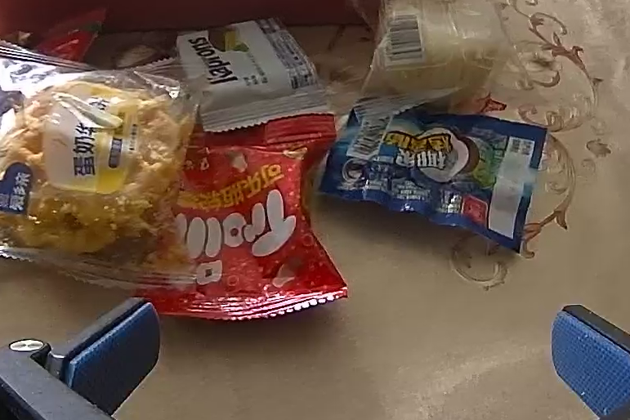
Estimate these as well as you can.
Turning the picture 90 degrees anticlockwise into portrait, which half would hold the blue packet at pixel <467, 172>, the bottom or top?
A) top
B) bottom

A)

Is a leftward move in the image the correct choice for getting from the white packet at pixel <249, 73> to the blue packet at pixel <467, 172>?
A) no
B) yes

A)

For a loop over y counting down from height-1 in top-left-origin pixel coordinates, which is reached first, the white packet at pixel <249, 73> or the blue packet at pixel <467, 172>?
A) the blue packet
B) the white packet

A)

